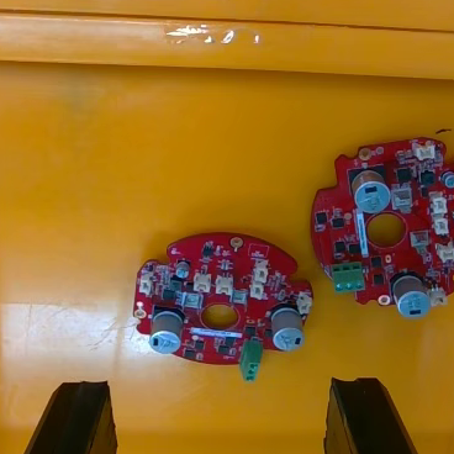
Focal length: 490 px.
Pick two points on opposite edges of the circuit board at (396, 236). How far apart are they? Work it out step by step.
Real size ~ 9.2 cm
Edges: (360, 302), (445, 149)
Apparent size = sqrt((445 - 360)**2 + (302 - 149)**2) = 175 px
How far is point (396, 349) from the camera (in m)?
0.279
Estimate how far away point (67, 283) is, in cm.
26.0
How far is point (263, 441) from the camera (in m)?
0.302
